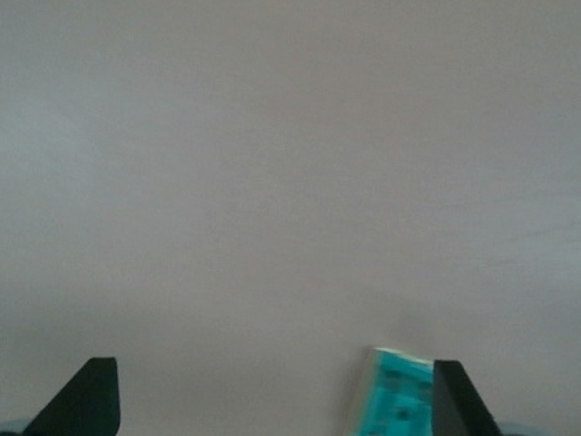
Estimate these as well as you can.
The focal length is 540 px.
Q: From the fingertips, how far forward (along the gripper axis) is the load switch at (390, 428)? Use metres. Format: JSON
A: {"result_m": 0.148}
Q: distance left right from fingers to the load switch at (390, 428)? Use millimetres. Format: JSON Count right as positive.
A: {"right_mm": 59}
